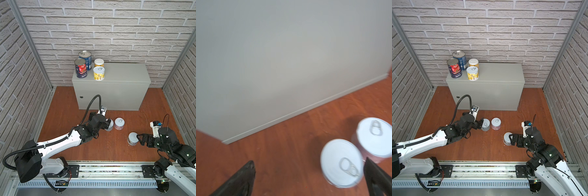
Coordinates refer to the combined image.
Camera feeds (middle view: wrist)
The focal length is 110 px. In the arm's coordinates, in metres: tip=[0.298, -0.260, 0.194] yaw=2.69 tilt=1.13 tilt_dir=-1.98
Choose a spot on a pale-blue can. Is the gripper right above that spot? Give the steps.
Pale-blue can: at (341, 163)
Spot straight below the gripper: (317, 182)
Gap right in the picture: about 0.048 m
Gap up in the picture: about 0.023 m
Picture right, in the arm's axes = (cos(yaw), sin(yaw)) = (cos(2.69), sin(2.69)) = (-0.900, 0.436)
Picture up, in the arm's axes = (-sin(yaw), cos(yaw)) = (-0.436, -0.900)
Move = gap right * picture right + gap up * picture up = 0.048 * (-0.900, 0.436) + 0.023 * (-0.436, -0.900) = (-0.053, 0.000) m
Target = tip + move = (0.298, -0.260) + (-0.053, 0.000) = (0.245, -0.260) m
Length of the move = sqrt((-0.053)^2 + 0.000^2) = 0.053 m
Lined up (within 0.02 m)? 0.053 >= 0.02, so no
